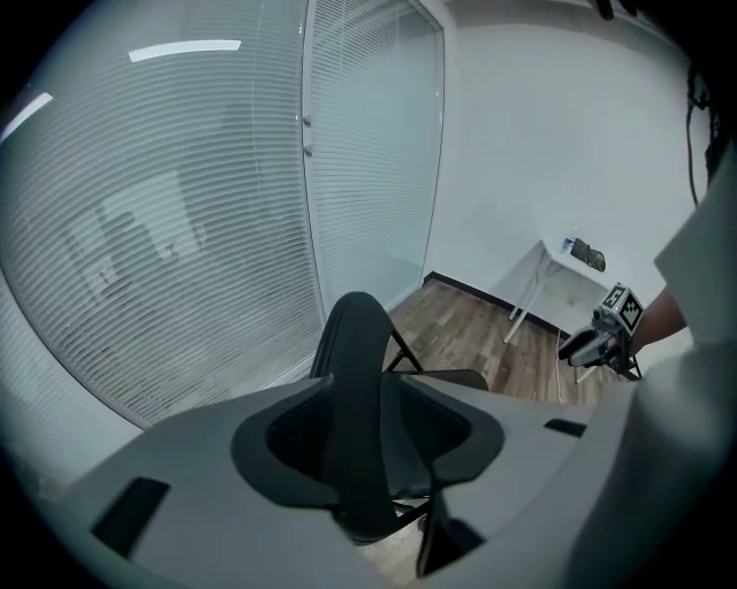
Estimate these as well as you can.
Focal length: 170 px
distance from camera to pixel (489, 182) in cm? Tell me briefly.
Maybe 112.4cm.
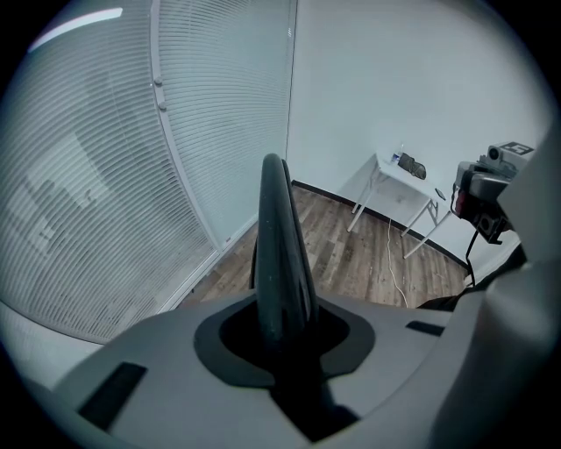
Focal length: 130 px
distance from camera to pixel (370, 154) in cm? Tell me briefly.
Maybe 117.8cm.
